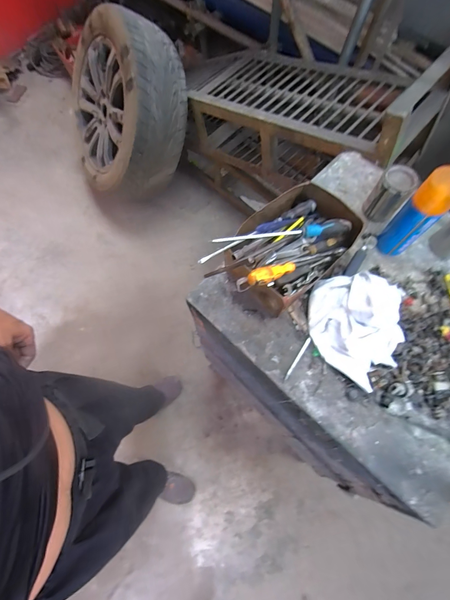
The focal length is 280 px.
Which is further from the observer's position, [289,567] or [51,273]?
[51,273]

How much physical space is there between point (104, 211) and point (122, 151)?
16.00 inches

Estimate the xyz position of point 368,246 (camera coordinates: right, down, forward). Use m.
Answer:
(0.329, -0.121, 0.661)

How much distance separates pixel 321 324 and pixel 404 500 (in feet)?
1.055

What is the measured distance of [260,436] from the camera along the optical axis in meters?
1.189

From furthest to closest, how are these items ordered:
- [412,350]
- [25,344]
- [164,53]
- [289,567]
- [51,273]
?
[51,273] > [164,53] > [289,567] > [412,350] > [25,344]

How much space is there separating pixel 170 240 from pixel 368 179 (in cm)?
104.6

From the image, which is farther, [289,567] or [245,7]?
[245,7]

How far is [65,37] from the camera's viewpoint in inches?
73.40

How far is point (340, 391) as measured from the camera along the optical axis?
55.4 centimetres

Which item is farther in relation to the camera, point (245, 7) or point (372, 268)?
point (245, 7)

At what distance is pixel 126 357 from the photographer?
4.356 ft

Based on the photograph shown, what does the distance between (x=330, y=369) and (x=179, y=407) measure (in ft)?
2.809

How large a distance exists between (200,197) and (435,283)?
4.196 feet

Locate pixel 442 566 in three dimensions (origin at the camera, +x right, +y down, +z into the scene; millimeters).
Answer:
(791, 972, 1014)

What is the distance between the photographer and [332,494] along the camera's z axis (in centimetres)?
109.1

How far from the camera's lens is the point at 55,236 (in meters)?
1.570

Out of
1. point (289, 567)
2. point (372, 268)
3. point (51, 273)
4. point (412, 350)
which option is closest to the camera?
point (412, 350)

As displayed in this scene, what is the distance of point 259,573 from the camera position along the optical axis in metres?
1.031

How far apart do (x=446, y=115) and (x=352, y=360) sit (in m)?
1.357

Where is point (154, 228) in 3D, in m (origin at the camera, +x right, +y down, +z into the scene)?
(-0.385, -0.391, 1.551)

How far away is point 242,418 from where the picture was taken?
3.991 feet

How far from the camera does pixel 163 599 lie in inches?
39.60
